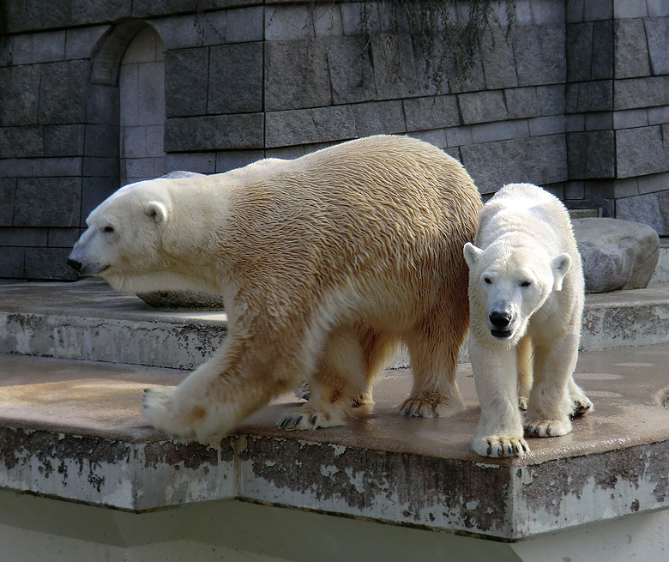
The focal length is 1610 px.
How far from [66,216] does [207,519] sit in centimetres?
899

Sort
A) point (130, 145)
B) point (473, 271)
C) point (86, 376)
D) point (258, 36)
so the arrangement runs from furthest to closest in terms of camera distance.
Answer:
point (130, 145)
point (258, 36)
point (86, 376)
point (473, 271)

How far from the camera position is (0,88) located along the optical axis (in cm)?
1506

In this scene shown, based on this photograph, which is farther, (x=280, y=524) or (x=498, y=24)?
(x=498, y=24)

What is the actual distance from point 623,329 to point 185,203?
4444 millimetres

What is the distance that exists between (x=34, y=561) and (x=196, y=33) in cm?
744

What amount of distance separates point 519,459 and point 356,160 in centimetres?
159

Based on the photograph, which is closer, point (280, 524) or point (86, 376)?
point (280, 524)

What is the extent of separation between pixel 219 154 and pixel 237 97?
1.81ft

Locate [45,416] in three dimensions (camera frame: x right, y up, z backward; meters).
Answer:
(-1.03, -0.48, -5.74)

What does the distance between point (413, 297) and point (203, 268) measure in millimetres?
730

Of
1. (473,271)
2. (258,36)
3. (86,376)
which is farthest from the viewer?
(258,36)

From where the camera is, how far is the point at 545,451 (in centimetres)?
464

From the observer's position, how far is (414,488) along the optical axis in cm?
487

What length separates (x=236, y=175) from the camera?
5820 millimetres

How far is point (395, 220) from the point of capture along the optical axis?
550cm

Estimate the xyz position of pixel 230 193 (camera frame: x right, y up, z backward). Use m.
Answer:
(-0.36, 0.31, -5.62)

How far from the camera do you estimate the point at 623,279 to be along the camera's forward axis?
10.8m

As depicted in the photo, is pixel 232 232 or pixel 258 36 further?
pixel 258 36

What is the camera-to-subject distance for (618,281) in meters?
10.8

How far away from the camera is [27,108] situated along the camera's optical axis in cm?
1477

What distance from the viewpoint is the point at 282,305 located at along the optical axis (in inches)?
204

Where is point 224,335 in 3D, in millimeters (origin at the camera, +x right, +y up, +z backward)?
(-532, -261, -7770)
